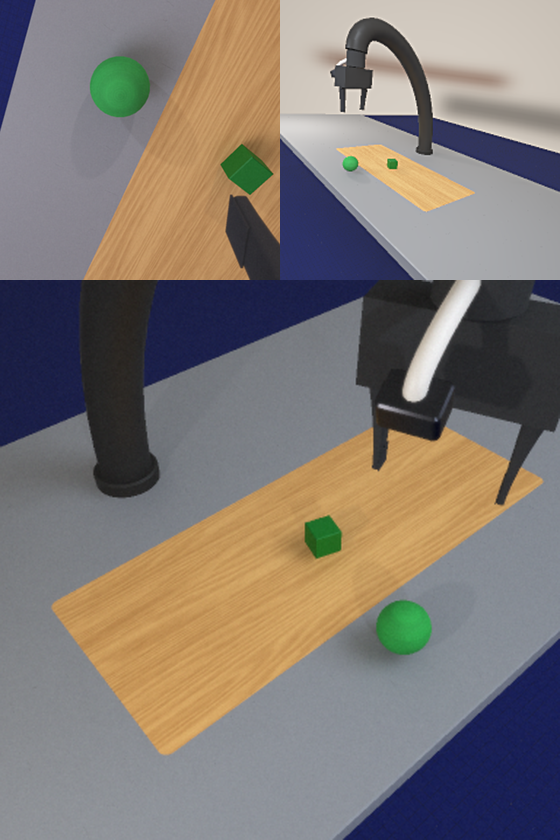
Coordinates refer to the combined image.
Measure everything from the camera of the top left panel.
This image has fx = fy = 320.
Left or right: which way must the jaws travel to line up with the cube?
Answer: right
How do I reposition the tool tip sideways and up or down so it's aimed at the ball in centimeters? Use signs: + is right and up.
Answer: (+0.3, +0.6)
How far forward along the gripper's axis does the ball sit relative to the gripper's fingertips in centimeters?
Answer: 16.9
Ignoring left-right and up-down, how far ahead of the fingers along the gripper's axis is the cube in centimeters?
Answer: 19.2
